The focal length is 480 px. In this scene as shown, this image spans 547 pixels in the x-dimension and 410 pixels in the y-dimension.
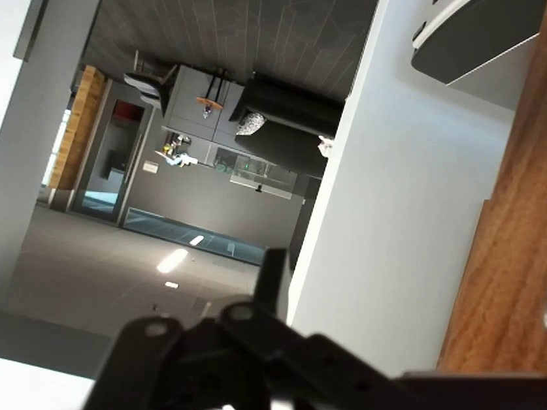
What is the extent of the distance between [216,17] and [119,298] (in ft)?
8.271

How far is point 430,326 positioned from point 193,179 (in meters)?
6.132

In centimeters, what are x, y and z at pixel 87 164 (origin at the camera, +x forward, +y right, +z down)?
(757.5, -277.2, -61.2)

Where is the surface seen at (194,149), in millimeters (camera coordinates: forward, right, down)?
(6582, -1041, -748)

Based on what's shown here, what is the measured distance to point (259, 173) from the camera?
6.474m

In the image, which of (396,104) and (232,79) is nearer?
(396,104)

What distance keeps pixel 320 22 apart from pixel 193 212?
3897 mm

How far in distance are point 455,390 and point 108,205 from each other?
775.9 centimetres

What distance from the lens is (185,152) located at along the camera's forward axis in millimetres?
6631

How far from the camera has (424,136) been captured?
3.051ft

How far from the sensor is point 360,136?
925mm

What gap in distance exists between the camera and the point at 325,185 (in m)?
0.996

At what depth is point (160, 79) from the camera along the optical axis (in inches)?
234.19

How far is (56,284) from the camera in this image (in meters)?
4.260

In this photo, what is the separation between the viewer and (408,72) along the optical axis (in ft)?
3.046

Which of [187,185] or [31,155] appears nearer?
[31,155]

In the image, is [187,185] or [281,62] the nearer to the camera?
[281,62]
